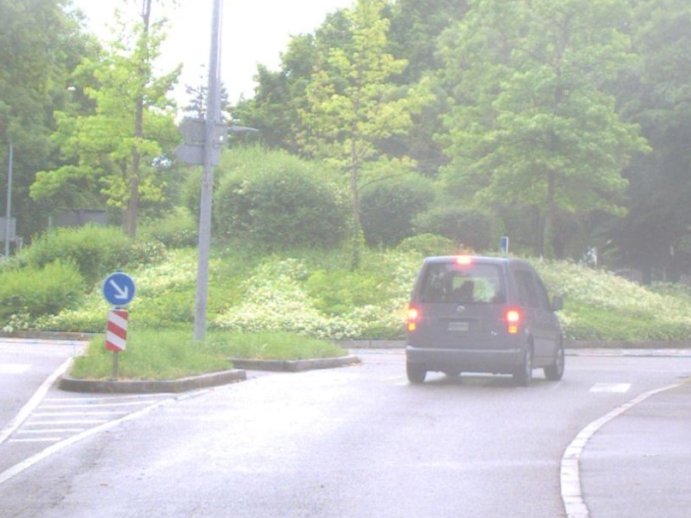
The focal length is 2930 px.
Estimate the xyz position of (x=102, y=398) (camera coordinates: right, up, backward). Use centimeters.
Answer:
(-302, -172, -3635)

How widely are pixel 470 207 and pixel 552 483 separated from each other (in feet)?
142

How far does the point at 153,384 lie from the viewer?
121 feet

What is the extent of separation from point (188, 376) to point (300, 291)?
71.3 ft

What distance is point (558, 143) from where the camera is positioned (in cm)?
6467

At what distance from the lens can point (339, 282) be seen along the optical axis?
194 ft

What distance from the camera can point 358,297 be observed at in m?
59.2

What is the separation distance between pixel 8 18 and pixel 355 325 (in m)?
22.6

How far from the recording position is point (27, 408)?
33407 millimetres

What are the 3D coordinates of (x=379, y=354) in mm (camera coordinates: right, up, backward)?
(562, -1556, -48069)

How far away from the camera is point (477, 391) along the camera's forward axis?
40160 mm

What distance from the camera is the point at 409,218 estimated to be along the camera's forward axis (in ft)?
220

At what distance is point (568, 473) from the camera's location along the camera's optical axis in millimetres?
25267

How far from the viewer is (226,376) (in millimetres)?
36825

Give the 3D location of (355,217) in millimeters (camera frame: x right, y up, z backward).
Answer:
(211, 874, -63064)

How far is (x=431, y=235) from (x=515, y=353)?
26.2m
